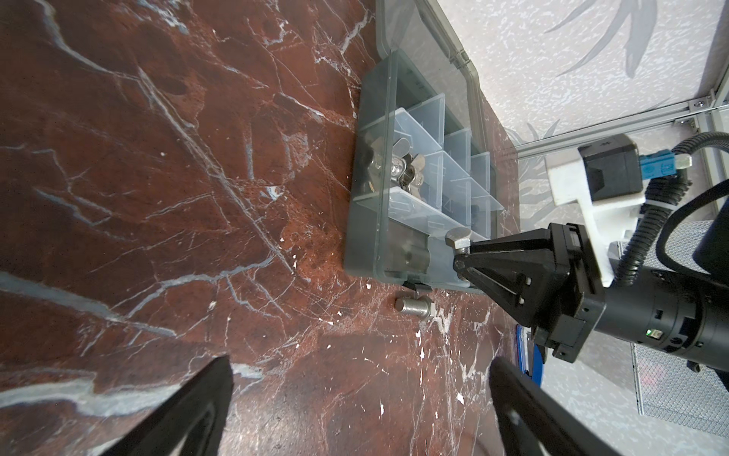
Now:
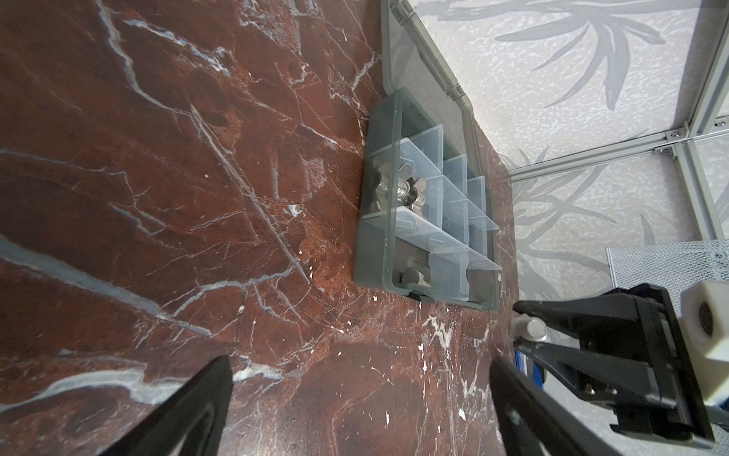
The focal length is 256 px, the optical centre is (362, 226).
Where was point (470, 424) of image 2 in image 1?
[468, 407]
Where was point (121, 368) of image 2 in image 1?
[63, 380]
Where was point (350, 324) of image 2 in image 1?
[340, 315]
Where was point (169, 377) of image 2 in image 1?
[126, 385]
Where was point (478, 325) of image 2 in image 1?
[479, 308]
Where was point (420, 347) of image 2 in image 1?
[418, 334]
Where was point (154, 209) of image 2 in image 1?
[96, 195]
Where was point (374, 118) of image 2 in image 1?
[367, 87]
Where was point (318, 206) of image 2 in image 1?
[302, 187]
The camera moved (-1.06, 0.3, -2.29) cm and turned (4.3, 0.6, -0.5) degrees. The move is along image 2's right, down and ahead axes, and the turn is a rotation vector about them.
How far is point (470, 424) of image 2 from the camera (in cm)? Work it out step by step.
Match in image 1: (468, 407)
Lens distortion: small, but non-square pixels can throw off triangulation
Estimated depth ≈ 39.7 cm
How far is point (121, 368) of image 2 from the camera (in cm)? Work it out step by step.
Match in image 1: (63, 380)
Lens distortion: small, but non-square pixels can throw off triangulation
Estimated depth ≈ 12.6 cm
